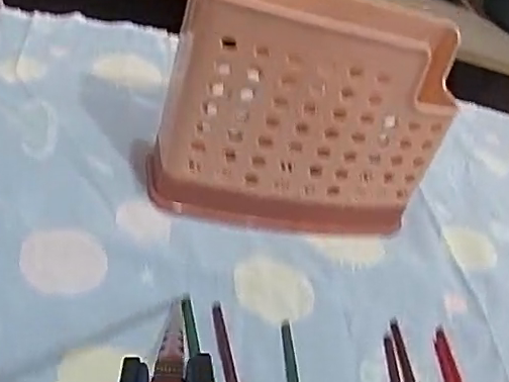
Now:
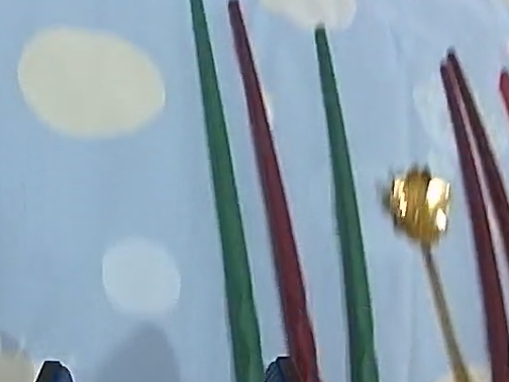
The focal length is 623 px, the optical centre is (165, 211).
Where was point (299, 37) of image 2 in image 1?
[269, 335]
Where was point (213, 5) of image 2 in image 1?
[200, 313]
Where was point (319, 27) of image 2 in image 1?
[285, 323]
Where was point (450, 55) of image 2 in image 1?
[393, 325]
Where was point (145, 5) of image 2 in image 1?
[148, 317]
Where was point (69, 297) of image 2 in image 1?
out of view
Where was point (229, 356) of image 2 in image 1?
out of view
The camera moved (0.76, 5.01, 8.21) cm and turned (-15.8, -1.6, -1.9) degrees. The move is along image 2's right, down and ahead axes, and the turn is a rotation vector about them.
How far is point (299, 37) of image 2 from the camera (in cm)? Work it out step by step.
In image 1: (269, 335)
Lens distortion: too large to triangulate
Estimated depth ≈ 25.5 cm
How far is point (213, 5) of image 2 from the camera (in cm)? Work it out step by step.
In image 1: (200, 313)
Lens distortion: too large to triangulate
Estimated depth ≈ 25.7 cm
